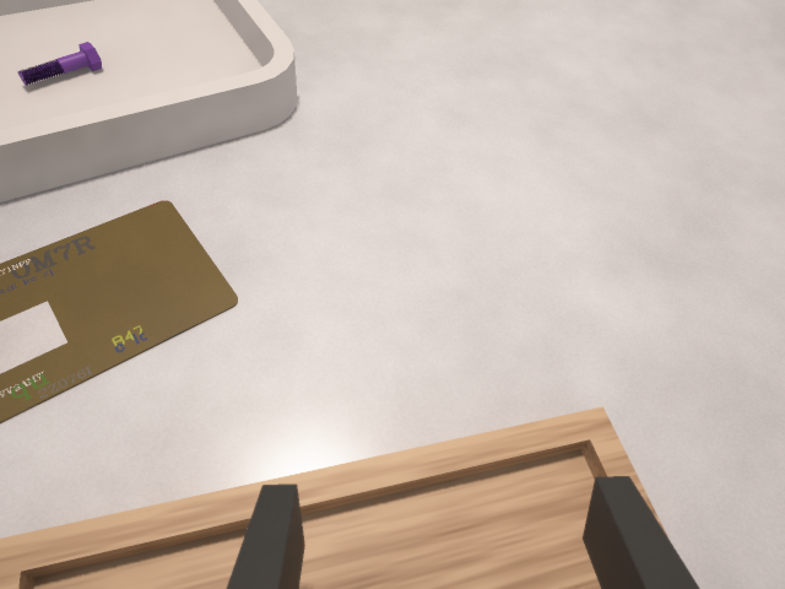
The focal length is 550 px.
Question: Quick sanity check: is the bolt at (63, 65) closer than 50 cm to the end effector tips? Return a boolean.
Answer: true

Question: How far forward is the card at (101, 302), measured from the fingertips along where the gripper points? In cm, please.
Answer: 7.6 cm

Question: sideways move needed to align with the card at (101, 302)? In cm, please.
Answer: left 9.8 cm

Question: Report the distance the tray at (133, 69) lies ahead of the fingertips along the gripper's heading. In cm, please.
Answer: 18.0 cm

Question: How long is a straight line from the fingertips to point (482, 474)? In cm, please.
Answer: 4.3 cm

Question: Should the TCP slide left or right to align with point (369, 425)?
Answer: left

